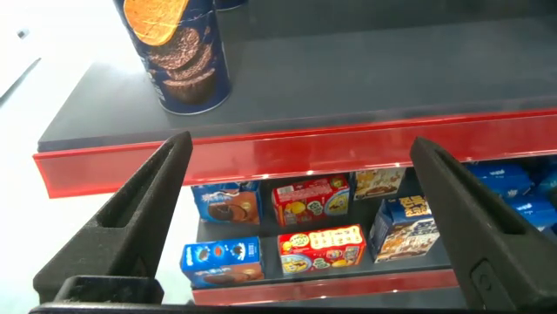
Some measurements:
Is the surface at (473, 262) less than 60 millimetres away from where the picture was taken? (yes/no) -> No.
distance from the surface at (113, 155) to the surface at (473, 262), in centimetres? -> 22.7 centimetres.
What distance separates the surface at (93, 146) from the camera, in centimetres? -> 21.8 centimetres.
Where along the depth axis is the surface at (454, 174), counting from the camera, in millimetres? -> 101 millimetres.
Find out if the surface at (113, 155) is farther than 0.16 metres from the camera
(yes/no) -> Yes.
